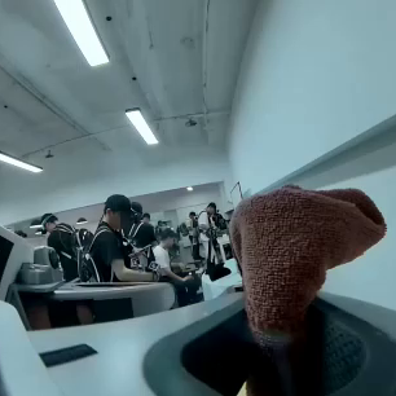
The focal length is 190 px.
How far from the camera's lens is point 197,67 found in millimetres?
2682

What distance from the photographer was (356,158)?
0.79 meters

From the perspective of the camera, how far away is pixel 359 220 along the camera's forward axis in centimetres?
6.9

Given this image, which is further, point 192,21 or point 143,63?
point 143,63

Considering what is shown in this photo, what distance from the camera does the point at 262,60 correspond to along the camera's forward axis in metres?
1.56

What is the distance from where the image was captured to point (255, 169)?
2396mm

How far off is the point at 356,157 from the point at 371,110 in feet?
1.28

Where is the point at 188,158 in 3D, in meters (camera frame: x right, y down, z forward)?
(-0.258, -0.962, 4.981)

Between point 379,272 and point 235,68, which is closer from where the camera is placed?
point 379,272

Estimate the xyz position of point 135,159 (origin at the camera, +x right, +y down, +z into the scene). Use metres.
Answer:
(-1.561, -0.909, 5.062)

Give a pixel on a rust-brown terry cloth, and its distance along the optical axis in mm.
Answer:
(298, 233), 68 mm

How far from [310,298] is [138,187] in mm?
5165

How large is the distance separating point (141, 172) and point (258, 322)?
5196 mm

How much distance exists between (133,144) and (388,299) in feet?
17.97

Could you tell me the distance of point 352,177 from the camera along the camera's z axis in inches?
33.56

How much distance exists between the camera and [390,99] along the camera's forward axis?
390 mm

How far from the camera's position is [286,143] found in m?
1.34
